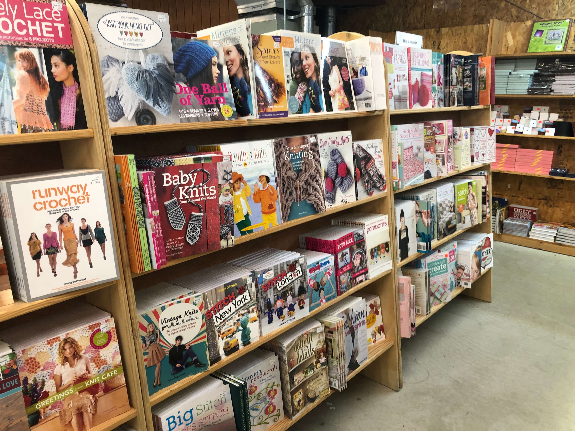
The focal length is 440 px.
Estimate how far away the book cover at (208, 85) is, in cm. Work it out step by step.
Edge pixels: (194, 38), (203, 121)
Real size: about 29.3 cm
Apparent size = sqrt((203 - 194)^2 + (121 - 38)^2) = 83 px
Distance from the camera = focal length * real size / apparent size = 440 * 29.3 / 83 = 155.3 cm
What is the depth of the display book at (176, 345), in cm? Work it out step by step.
Edge pixels: (164, 282), (178, 381)
Real size: about 35.0 cm
Apparent size = sqrt((178 - 164)^2 + (381 - 282)^2) = 100 px
Distance from the camera = focal length * real size / apparent size = 440 * 35.0 / 100 = 154.0 cm
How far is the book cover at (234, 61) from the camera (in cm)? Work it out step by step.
Edge pixels: (221, 24), (247, 118)
Real size: about 37.3 cm
Apparent size = sqrt((247 - 221)^2 + (118 - 24)^2) = 98 px
Distance from the camera = focal length * real size / apparent size = 440 * 37.3 / 98 = 167.5 cm
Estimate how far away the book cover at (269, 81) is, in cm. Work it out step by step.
Edge pixels: (266, 35), (273, 117)
Real size: about 33.6 cm
Apparent size = sqrt((273 - 266)^2 + (117 - 35)^2) = 82 px
Distance from the camera = focal length * real size / apparent size = 440 * 33.6 / 82 = 180.3 cm
